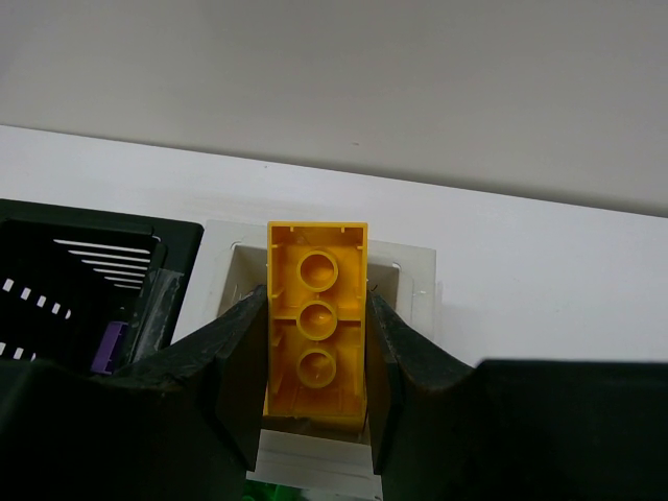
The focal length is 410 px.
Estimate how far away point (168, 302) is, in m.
0.174
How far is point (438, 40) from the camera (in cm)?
23.3
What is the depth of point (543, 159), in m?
0.309
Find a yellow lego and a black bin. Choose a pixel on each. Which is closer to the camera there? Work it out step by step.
Yellow lego: at (316, 273), depth ≈ 13.8 cm
Black bin: at (94, 281), depth ≈ 25.3 cm
Comparison: 13.8 < 25.3
Closer to the camera: yellow lego
